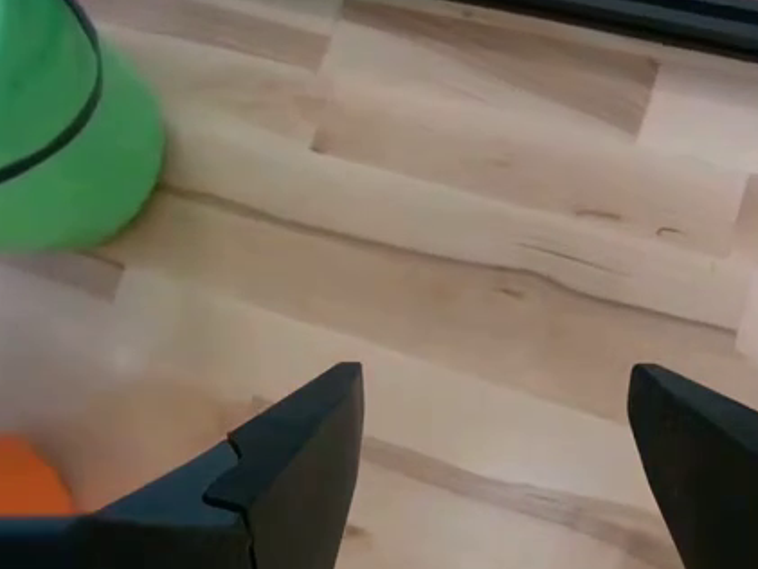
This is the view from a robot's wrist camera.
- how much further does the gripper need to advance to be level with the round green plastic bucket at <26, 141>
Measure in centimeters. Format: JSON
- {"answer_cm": 12.0}
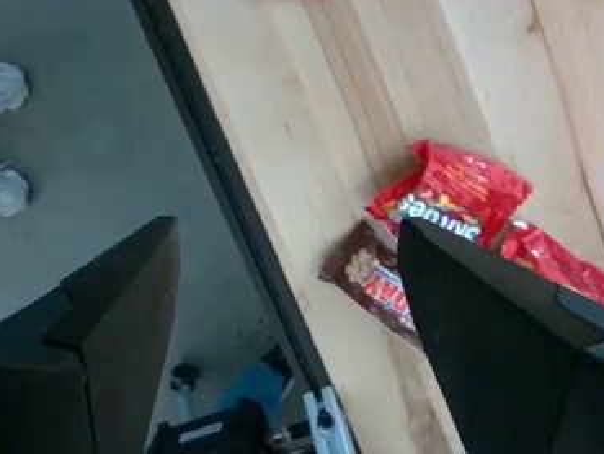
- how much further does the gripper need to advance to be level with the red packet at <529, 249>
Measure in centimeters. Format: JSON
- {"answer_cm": 16.7}
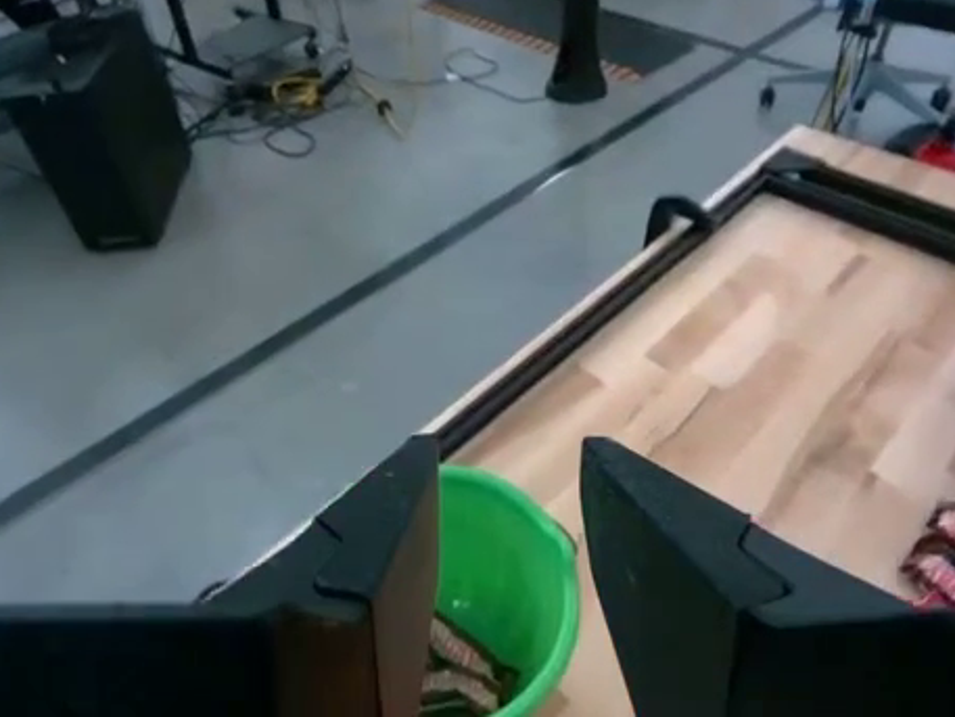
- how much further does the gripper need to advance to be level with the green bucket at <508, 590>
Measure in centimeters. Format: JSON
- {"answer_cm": 29.3}
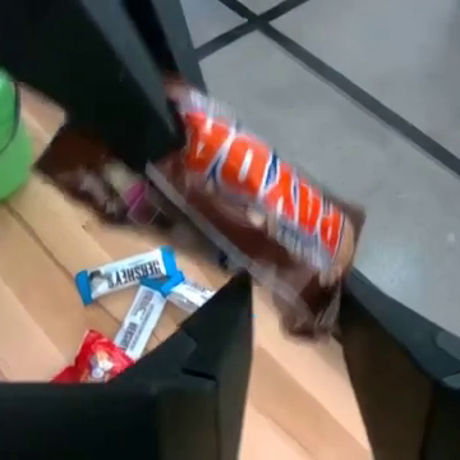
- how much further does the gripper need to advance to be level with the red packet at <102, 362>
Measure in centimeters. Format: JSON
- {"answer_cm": 19.5}
